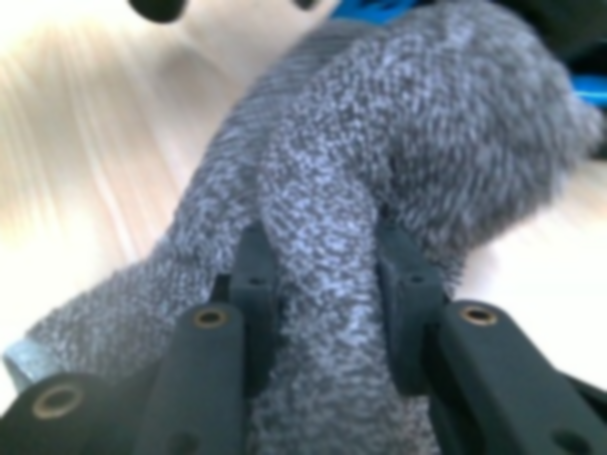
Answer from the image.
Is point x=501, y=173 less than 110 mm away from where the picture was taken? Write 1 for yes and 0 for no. 1
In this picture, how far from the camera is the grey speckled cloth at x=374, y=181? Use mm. 86 mm
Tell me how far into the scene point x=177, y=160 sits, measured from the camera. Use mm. 156 mm
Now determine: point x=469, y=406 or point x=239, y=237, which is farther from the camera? point x=239, y=237
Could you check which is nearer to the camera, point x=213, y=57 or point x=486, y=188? point x=486, y=188
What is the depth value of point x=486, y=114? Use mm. 77 mm
